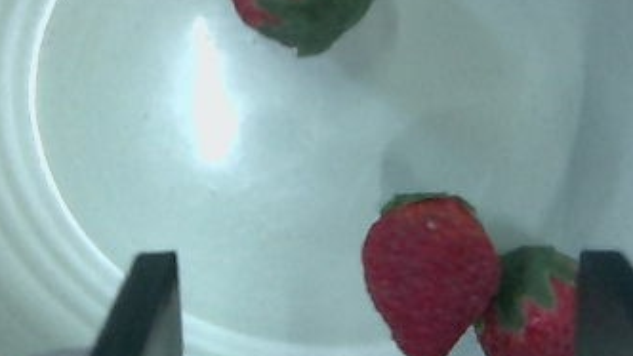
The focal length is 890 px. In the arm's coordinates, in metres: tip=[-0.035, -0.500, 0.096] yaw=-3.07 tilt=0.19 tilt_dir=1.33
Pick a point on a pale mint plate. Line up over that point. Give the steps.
Pale mint plate: at (77, 109)
Where the gripper would land: (382, 143)
Gap right in the picture ≈ -0.073 m
Gap up in the picture ≈ 0.010 m
Picture right, in the arm's axes = (cos(yaw), sin(yaw)) = (cos(-3.07), sin(-3.07)) = (-0.997, -0.072)
Picture up, in the arm's axes = (-sin(yaw), cos(yaw)) = (0.072, -0.997)
Move = gap right * picture right + gap up * picture up = -0.073 * (-0.997, -0.072) + 0.010 * (0.072, -0.997) = (0.074, -0.005) m
Goal = tip + move = (-0.035, -0.500) + (0.074, -0.005) = (0.039, -0.505) m
Distance to move = sqrt(0.074^2 + (-0.005)^2) = 0.074 m
Lined up before the move (within 0.02 m)? 0.074 >= 0.02, so no
